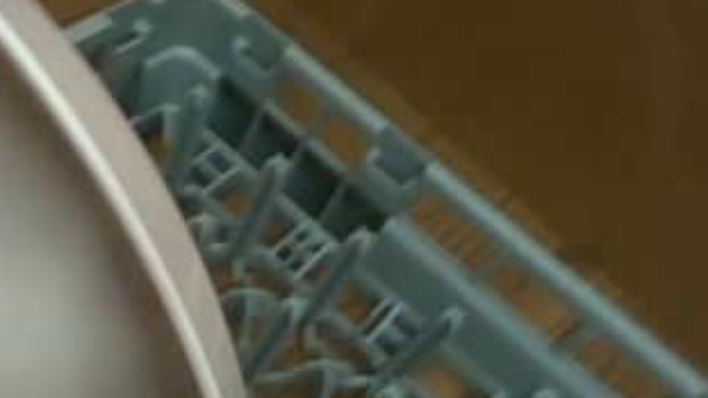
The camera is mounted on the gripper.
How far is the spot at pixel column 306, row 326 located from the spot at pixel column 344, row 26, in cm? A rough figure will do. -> 26
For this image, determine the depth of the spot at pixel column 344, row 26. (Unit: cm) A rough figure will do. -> 56
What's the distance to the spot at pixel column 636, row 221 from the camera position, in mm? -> 490
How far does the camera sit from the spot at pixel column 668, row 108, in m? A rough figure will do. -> 0.45
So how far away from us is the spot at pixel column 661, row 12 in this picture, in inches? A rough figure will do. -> 17
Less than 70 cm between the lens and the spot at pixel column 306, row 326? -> Yes
